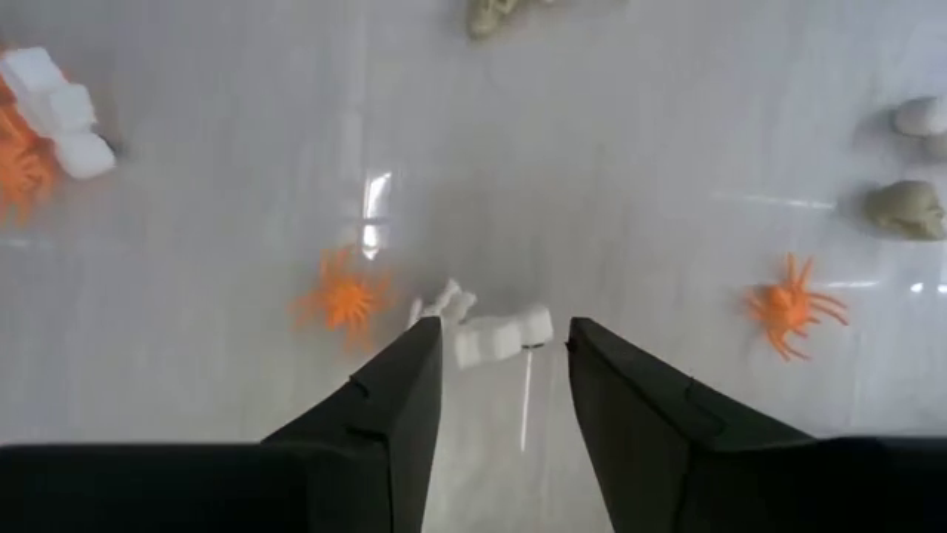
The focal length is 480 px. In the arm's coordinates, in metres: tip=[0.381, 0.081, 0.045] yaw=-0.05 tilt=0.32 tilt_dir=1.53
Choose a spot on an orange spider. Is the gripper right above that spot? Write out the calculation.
Orange spider: at (345, 298)
Going straight down, the gripper lands at: (506, 321)
Gap right in the picture ≈ -0.050 m
Gap up in the picture ≈ 0.006 m
Picture right, in the arm's axes = (cos(yaw), sin(yaw)) = (cos(-0.05), sin(-0.05)) = (0.999, -0.050)
Picture up, in the arm's axes = (-sin(yaw), cos(yaw)) = (0.050, 0.999)
Move = gap right × picture right + gap up × picture up = -0.050 × (0.999, -0.050) + 0.006 × (0.050, 0.999) = (-0.050, 0.008) m
New position = tip + move = (0.381, 0.081) + (-0.050, 0.008) = (0.331, 0.089) m
Distance to move = √((-0.050)² + 0.008²) = 0.051 m
Lined up (within 0.02 m)? 0.051 ≥ 0.02, so no
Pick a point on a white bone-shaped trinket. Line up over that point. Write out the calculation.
White bone-shaped trinket: at (450, 304)
Going straight down, the gripper lands at: (506, 321)
Gap right in the picture ≈ -0.017 m
Gap up in the picture ≈ 0.004 m
Picture right, in the arm's axes = (cos(yaw), sin(yaw)) = (cos(-0.05), sin(-0.05)) = (0.999, -0.050)
Picture up, in the arm's axes = (-sin(yaw), cos(yaw)) = (0.050, 0.999)
Move = gap right × picture right + gap up × picture up = -0.017 × (0.999, -0.050) + 0.004 × (0.050, 0.999) = (-0.017, 0.005) m
New position = tip + move = (0.381, 0.081) + (-0.017, 0.005) = (0.364, 0.086) m
Distance to move = √((-0.017)² + 0.005²) = 0.018 m
Lined up before the move (within 0.02 m)? 0.018 < 0.02, so yes
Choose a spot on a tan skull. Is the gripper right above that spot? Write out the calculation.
Tan skull: at (904, 210)
Going straight down, the gripper lands at: (506, 321)
Gap right in the picture ≈ 0.130 m
Gap up in the picture ≈ 0.035 m
Picture right, in the arm's axes = (cos(yaw), sin(yaw)) = (cos(-0.05), sin(-0.05)) = (0.999, -0.050)
Picture up, in the arm's axes = (-sin(yaw), cos(yaw)) = (0.050, 0.999)
Move = gap right × picture right + gap up × picture up = 0.130 × (0.999, -0.050) + 0.035 × (0.050, 0.999) = (0.132, 0.028) m
New position = tip + move = (0.381, 0.081) + (0.132, 0.028) = (0.513, 0.109) m
Distance to move = √(0.132² + 0.028²) = 0.135 m
Lined up (within 0.02 m)? 0.135 ≥ 0.02, so no
